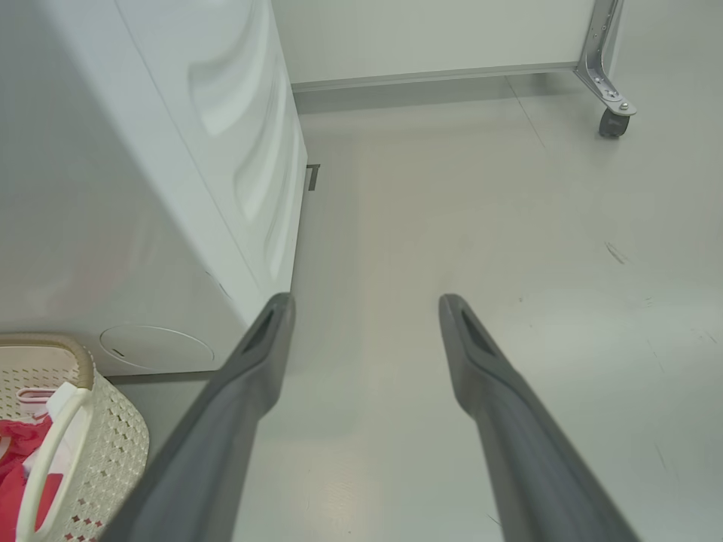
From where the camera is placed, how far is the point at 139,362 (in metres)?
0.374

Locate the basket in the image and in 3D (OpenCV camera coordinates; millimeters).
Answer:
(104, 436), at (-217, 139, 289)

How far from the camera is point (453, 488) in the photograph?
322 millimetres

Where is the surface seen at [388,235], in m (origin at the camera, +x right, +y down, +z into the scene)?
(0.039, -0.054, 0.566)

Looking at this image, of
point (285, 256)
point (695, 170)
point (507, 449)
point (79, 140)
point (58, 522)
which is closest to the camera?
point (507, 449)

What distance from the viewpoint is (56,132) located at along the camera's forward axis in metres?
0.188

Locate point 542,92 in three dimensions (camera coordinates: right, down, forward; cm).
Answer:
(38.4, -38.2, 81.9)

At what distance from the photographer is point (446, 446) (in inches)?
13.70

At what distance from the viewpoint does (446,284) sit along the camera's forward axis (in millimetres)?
489

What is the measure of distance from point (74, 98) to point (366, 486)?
13.94 inches

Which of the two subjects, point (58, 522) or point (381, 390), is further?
point (381, 390)

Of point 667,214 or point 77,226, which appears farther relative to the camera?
point 667,214

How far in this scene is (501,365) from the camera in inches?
3.33

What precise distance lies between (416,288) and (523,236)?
17.8 cm

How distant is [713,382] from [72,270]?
0.595 metres

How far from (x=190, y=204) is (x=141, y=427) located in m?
0.248

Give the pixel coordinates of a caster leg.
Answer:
(610, 119)

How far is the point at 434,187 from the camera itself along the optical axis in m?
0.636

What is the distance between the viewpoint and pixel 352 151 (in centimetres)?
73.8
